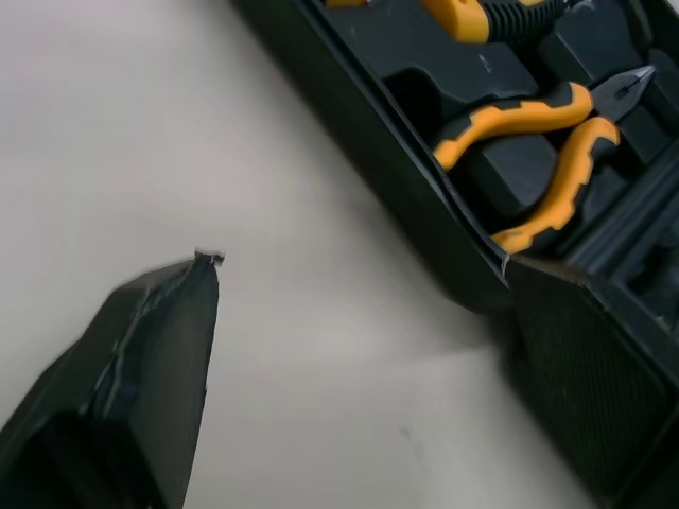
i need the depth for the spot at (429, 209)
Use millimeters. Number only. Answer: 129
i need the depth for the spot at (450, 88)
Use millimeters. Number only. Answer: 144
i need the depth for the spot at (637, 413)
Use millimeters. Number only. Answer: 59
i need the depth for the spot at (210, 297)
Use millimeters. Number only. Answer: 88
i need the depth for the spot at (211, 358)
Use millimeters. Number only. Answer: 90
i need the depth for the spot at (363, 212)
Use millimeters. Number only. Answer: 136
